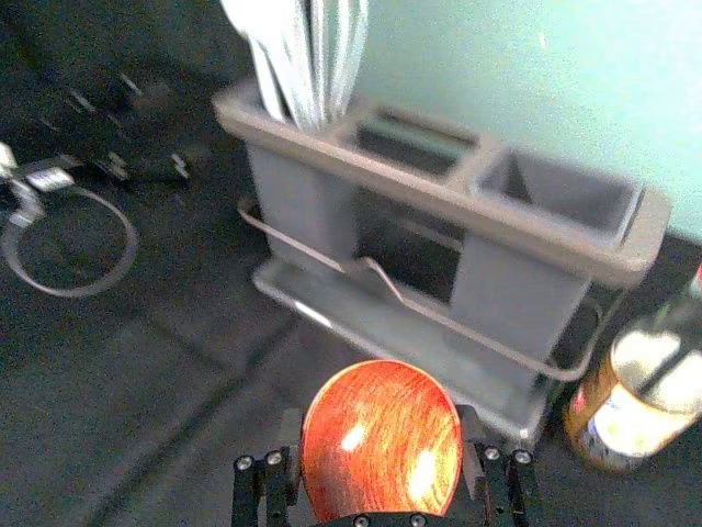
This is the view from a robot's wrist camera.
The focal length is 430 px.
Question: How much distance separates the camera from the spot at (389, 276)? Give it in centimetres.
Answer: ~37.2 centimetres

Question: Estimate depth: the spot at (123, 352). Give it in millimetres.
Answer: ~326 millimetres

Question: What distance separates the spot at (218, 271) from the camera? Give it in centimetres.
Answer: ~37.6 centimetres

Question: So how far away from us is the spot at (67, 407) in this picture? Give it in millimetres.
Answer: ~300 millimetres

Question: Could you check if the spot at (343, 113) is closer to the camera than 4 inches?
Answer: No

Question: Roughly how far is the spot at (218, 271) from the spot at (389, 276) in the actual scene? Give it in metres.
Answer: ~0.149 metres

